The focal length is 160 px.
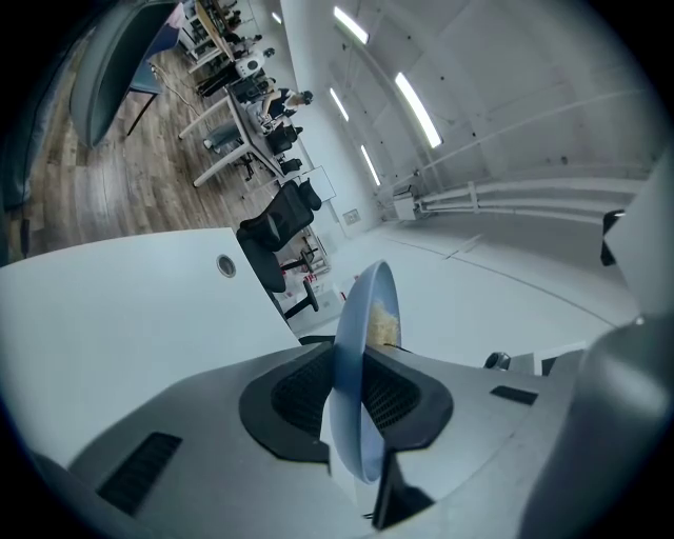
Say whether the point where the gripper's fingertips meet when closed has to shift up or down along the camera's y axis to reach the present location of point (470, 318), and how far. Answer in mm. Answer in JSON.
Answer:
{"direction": "down", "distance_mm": 269}

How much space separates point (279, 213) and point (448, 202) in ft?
7.497

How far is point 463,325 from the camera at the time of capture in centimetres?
79.9

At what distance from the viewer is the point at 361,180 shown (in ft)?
16.749

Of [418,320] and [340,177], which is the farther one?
[340,177]

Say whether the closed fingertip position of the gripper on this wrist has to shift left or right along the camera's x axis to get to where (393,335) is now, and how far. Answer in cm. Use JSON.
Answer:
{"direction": "right", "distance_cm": 4.3}

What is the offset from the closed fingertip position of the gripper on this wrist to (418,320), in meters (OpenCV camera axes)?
(0.542, 0.326, 0.927)

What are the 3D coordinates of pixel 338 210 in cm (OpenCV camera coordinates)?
(-8.9, -199.2, 533.6)

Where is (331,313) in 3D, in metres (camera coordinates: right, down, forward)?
(-0.097, 0.448, 1.517)

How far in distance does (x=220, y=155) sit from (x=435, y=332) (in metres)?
3.471

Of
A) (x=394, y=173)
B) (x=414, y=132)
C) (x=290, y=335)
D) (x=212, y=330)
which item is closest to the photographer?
(x=212, y=330)

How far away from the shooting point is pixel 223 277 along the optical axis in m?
0.335

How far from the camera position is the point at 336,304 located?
1498 millimetres

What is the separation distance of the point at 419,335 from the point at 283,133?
333.4 cm

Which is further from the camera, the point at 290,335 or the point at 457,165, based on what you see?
the point at 457,165

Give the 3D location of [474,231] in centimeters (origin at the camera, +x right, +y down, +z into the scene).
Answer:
(189.5, -51.8, 185.2)

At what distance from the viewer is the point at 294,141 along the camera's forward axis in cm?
236.1

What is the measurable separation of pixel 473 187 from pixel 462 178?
1.313 meters

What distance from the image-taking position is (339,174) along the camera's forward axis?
16.359 ft

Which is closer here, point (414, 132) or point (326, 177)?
point (414, 132)

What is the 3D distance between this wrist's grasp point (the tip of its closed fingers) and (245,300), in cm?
37.8

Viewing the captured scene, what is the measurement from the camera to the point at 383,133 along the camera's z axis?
347.9 cm

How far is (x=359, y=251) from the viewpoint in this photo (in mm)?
3618

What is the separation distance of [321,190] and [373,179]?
1752mm

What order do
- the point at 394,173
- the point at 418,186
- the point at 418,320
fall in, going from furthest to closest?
the point at 394,173
the point at 418,186
the point at 418,320

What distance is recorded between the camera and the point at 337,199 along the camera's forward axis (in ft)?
17.133

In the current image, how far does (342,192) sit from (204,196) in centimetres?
450.5
